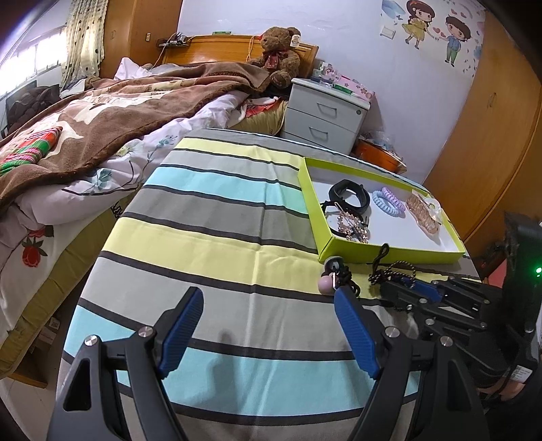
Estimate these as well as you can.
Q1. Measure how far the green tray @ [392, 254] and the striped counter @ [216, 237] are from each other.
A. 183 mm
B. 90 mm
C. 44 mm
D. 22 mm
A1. A.

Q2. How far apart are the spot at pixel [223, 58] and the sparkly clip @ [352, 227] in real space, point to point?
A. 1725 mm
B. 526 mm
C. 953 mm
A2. A.

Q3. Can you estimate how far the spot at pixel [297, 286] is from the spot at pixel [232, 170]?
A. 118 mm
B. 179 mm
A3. B.

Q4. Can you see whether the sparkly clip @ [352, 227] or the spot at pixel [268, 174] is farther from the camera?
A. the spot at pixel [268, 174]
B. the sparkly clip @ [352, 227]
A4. A.

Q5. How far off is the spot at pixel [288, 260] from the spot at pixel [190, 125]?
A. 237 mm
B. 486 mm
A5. B.

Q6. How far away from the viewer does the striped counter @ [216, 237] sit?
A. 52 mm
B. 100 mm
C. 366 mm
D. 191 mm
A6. D.

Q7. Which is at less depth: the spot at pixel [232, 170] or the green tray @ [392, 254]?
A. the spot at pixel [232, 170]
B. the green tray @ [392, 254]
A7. B.

